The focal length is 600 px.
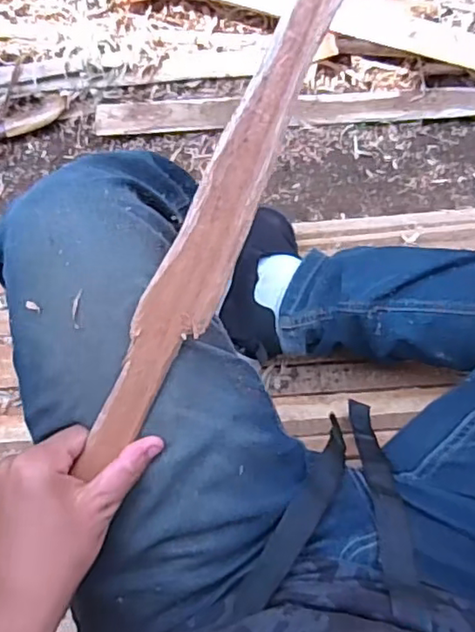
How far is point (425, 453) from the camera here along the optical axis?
0.513m

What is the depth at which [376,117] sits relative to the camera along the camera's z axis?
39.35 inches

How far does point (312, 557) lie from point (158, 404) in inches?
6.31

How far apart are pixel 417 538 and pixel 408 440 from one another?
0.354ft

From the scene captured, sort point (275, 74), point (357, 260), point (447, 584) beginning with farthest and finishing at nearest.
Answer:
point (357, 260) > point (447, 584) > point (275, 74)

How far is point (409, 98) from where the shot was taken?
3.238ft

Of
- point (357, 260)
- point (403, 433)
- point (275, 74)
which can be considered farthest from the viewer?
point (357, 260)

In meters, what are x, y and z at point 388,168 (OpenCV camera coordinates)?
(0.261, -0.259, 1.014)

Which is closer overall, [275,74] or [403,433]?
[275,74]

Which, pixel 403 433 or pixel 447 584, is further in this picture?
pixel 403 433

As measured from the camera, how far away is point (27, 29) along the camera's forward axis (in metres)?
0.990

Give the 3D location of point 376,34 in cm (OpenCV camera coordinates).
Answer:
(21.8, -44.6, 90.6)

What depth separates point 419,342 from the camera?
0.594 metres

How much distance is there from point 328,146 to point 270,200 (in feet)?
0.502

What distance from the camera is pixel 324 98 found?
3.254 feet

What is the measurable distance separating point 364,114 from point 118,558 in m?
0.839

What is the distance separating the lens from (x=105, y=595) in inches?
16.87

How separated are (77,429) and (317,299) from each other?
321 millimetres

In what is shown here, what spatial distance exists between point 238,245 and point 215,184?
0.127 ft

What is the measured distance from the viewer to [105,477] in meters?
0.376

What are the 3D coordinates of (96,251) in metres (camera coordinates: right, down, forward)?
(-0.085, -0.041, 0.357)

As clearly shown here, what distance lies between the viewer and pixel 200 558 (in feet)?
1.411

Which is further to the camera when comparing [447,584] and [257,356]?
[257,356]
